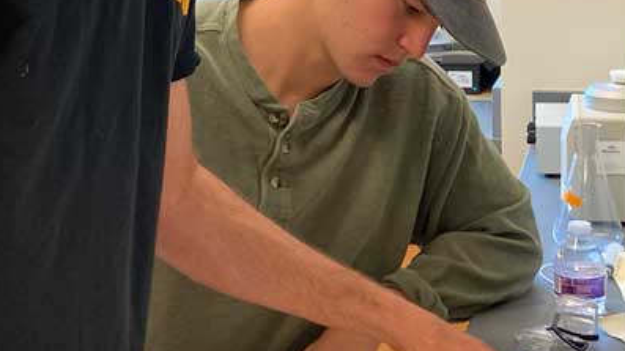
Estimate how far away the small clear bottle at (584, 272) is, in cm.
139.5
